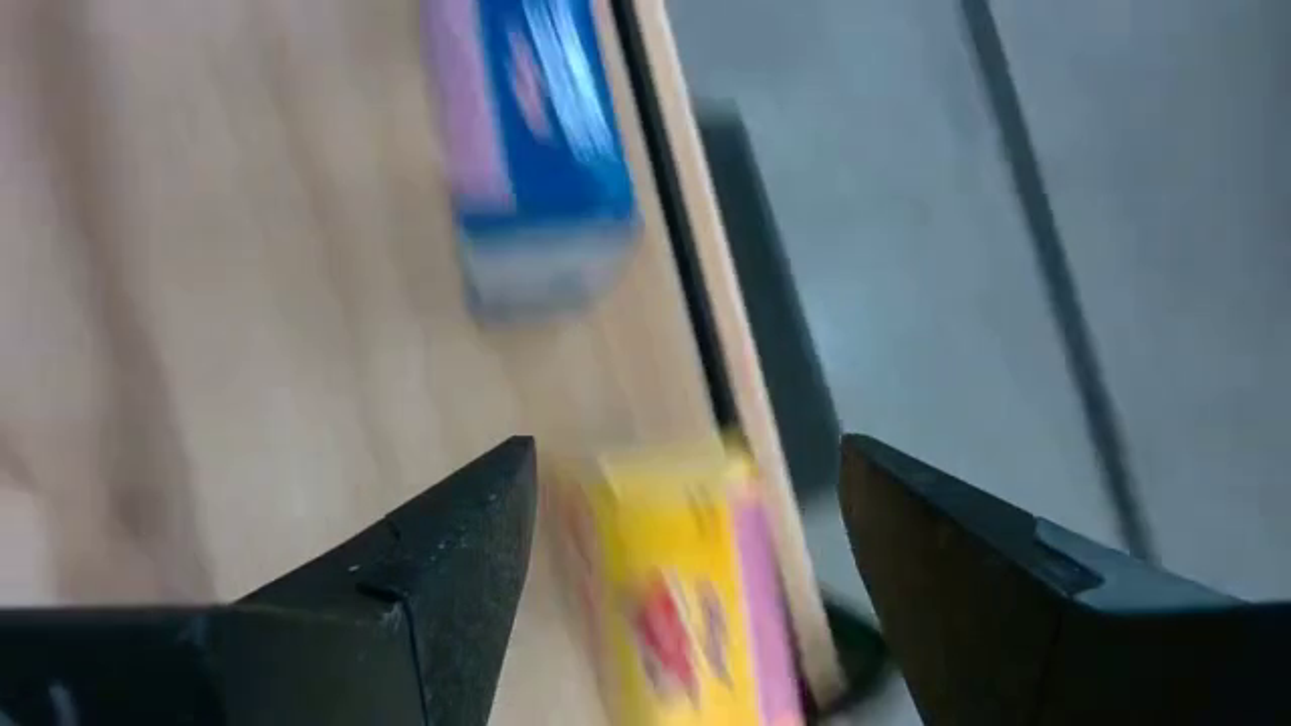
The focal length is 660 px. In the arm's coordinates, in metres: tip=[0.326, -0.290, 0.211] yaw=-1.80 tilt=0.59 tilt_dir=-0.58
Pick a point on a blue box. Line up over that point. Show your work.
Blue box: pixel (529, 148)
Spot straight below the gripper: (656, 474)
Error right in the image ≈ -0.030 m
Error up in the image ≈ 0.071 m
Image right, in the arm's axes = (cos(yaw), sin(yaw)) = (cos(-1.80), sin(-1.80)) = (-0.227, -0.974)
Image up, in the arm's axes = (-sin(yaw), cos(yaw)) = (0.974, -0.227)
Move = error right · image right + error up · image up = -0.030 · (-0.227, -0.974) + 0.071 · (0.974, -0.227) = (0.076, 0.013) m
Goal = tip + move = (0.326, -0.290) + (0.076, 0.013) = (0.402, -0.277) m
Distance to move = √(0.076² + 0.013²) = 0.077 m
Lined up already (within 0.02 m)? 0.077 ≥ 0.02, so no
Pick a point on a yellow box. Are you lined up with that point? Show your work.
Yellow box: pixel (680, 585)
Spot straight below the gripper: (656, 474)
Error right in the image ≈ 0.004 m
Error up in the image ≈ -0.024 m
Image right, in the arm's axes = (cos(yaw), sin(yaw)) = (cos(-1.80), sin(-1.80)) = (-0.227, -0.974)
Image up, in the arm's axes = (-sin(yaw), cos(yaw)) = (0.974, -0.227)
Move = error right · image right + error up · image up = 0.004 · (-0.227, -0.974) + (-0.024) · (0.974, -0.227) = (-0.024, 0.002) m
Goal = tip + move = (0.326, -0.290) + (-0.024, 0.002) = (0.302, -0.288) m
Distance to move = √((-0.024)² + 0.002²) = 0.024 m
Lined up (within 0.02 m)? 0.024 ≥ 0.02, so no
